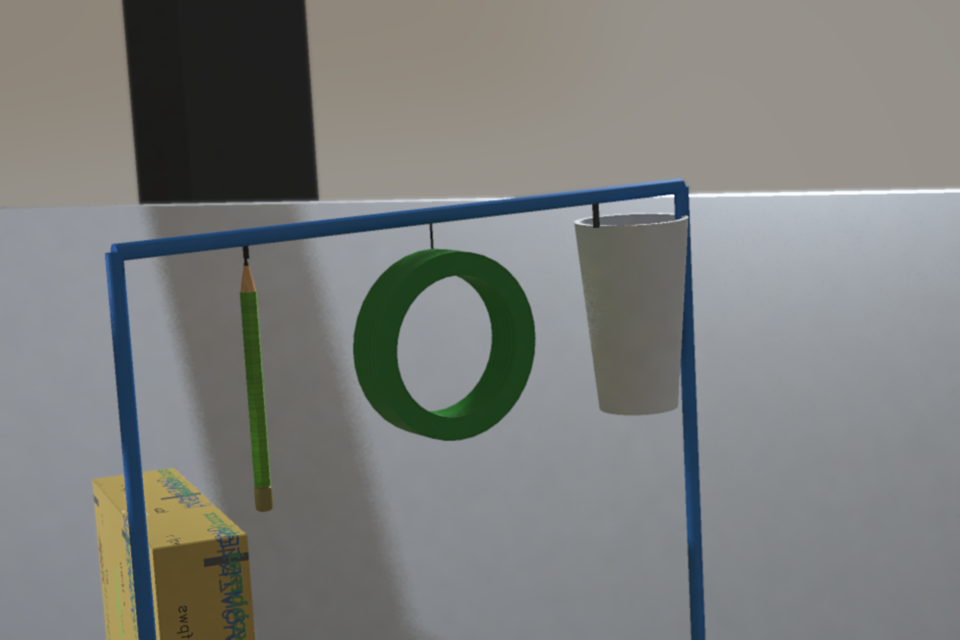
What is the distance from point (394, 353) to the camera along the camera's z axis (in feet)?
3.118

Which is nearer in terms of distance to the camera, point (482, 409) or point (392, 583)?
point (482, 409)

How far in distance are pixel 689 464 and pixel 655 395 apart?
6.0cm

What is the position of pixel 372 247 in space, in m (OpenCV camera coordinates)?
(-0.096, -0.065, 1.630)

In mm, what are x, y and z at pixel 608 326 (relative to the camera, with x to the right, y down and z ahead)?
(74, 4, 1056)

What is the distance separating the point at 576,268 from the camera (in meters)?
1.560

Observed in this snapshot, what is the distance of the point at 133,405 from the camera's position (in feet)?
2.941

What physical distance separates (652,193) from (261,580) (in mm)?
806

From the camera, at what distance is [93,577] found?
5.921ft

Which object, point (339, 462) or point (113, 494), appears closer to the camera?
point (113, 494)

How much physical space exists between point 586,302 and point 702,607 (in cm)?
20.3

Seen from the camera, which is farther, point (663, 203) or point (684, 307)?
point (663, 203)

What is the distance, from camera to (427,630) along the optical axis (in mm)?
1673

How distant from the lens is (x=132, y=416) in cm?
89.6

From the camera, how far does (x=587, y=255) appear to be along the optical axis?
3.463ft

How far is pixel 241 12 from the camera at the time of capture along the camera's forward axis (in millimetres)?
4163

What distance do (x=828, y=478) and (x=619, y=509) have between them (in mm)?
185

